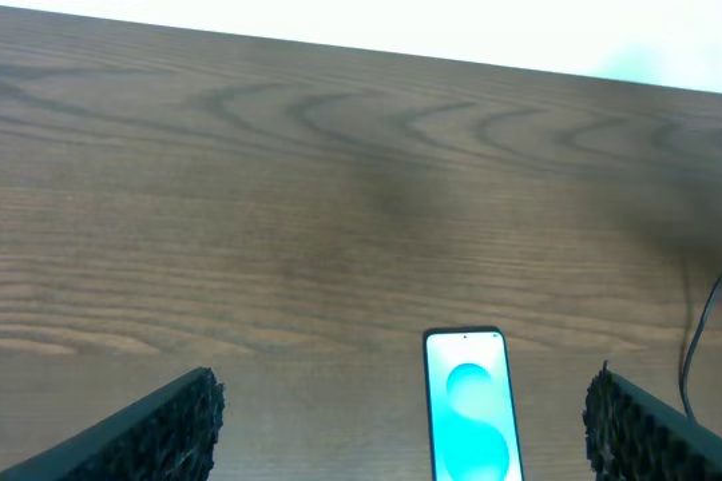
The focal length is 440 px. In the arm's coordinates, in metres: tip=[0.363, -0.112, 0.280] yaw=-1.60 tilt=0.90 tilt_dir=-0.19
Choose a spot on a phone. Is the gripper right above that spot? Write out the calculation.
Phone: at (465, 361)
Where the gripper would land: (332, 427)
Gap right in the image ~ 0.112 m
Gap up in the image ~ 0.056 m
Image right, in the arm's axes = (cos(yaw), sin(yaw)) = (cos(-1.60), sin(-1.60)) = (-0.029, -1.000)
Image up, in the arm's axes = (-sin(yaw), cos(yaw)) = (1.000, -0.029)
Move = gap right * image right + gap up * image up = 0.112 * (-0.029, -1.000) + 0.056 * (1.000, -0.029) = (0.053, -0.114) m
Goal = tip + move = (0.363, -0.112) + (0.053, -0.114) = (0.416, -0.226) m
Distance to move = sqrt(0.053**2 + (-0.114)**2) = 0.126 m
Lined up (within 0.02 m)? 0.126 >= 0.02, so no
